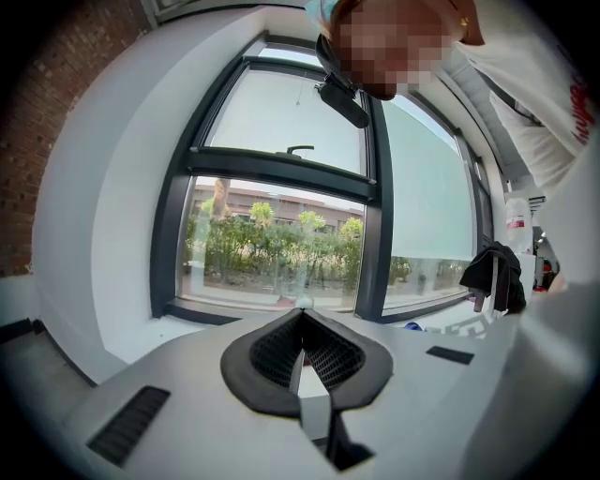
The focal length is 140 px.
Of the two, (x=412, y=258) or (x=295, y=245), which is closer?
(x=295, y=245)

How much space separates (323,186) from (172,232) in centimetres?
65.5

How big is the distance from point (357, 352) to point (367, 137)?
2.902ft

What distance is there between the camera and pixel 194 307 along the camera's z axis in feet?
1.494

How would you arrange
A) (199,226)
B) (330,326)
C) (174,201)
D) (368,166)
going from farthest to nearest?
(368,166) > (199,226) > (174,201) > (330,326)

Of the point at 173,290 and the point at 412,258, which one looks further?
the point at 412,258

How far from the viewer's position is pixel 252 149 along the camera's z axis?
539 millimetres

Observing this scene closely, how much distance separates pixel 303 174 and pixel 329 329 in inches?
22.32

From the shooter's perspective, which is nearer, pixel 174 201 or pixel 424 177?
pixel 174 201

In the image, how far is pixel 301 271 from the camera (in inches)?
24.54

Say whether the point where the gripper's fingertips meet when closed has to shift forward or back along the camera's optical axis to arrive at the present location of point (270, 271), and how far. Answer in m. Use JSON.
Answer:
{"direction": "forward", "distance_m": 0.489}

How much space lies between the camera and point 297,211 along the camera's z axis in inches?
24.69

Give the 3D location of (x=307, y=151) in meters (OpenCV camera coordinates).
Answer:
(0.028, -0.394, 0.585)

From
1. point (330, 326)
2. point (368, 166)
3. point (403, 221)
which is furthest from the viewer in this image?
point (403, 221)

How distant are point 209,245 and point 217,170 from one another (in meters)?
0.321

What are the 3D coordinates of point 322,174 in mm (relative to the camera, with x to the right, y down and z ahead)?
(89, -264, 561)

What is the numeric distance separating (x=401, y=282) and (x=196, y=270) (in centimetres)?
108.6

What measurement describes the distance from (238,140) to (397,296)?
1.184 meters

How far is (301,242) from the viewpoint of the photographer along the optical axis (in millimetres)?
628

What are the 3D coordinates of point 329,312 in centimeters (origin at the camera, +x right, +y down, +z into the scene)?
(2.2, 5.7, 9.8)

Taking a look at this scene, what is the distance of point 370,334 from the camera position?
0.197 ft

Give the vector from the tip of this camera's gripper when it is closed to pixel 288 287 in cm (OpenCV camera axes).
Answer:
(-6.5, 17.1, 50.1)

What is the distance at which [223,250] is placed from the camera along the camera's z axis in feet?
1.852

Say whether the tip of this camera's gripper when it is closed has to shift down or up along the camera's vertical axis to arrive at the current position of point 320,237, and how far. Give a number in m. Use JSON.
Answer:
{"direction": "up", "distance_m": 0.053}

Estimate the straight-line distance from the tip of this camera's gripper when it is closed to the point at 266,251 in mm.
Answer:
514

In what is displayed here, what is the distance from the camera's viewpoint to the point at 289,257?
0.616m

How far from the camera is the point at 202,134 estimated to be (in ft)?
1.458
